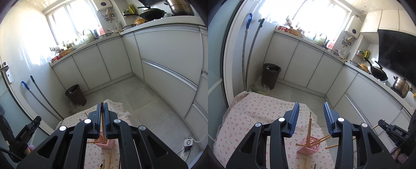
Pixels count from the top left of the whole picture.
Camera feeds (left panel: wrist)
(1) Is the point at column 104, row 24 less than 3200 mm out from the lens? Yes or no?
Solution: Yes.
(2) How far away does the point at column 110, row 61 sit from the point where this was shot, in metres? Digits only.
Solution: 1.188
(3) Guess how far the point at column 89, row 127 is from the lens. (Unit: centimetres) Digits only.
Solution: 6.9
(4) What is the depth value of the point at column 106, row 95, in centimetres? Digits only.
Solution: 120.8
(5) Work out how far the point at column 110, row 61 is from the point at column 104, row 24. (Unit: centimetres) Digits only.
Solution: 93.4
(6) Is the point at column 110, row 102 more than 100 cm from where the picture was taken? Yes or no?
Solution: No.
